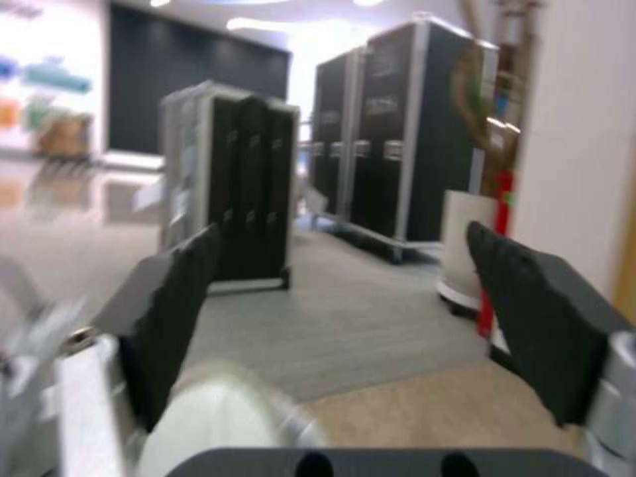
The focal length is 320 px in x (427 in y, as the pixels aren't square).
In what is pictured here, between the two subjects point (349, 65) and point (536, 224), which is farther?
point (349, 65)

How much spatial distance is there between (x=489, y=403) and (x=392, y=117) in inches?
69.76

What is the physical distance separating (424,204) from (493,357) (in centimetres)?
133.7

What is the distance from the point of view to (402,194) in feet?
7.622

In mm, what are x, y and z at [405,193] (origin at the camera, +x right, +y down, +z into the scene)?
(631, -245, 2331)

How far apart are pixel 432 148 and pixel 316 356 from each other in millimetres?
1750

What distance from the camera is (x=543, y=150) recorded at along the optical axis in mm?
1080

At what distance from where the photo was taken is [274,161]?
4.916 feet

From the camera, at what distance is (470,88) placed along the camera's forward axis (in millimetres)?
1615

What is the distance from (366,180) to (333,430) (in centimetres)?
203.5

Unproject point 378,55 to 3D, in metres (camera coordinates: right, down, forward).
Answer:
(0.474, -1.070, 2.508)

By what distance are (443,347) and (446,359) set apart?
8.6cm

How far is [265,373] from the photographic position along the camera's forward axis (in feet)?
3.160

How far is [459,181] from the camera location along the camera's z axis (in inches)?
101.23

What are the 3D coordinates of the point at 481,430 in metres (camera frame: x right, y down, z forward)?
(0.431, 0.379, 0.837)

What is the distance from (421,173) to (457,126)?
0.426m

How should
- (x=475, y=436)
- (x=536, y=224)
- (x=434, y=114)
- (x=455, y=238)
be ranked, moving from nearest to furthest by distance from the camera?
(x=475, y=436), (x=536, y=224), (x=455, y=238), (x=434, y=114)

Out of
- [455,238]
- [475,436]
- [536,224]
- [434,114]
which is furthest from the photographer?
[434,114]

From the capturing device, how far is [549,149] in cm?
106.1

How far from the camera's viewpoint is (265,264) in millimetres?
1554

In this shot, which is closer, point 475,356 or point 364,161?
point 475,356

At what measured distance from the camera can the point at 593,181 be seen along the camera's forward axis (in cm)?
95.5

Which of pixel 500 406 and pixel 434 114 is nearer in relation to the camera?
pixel 500 406
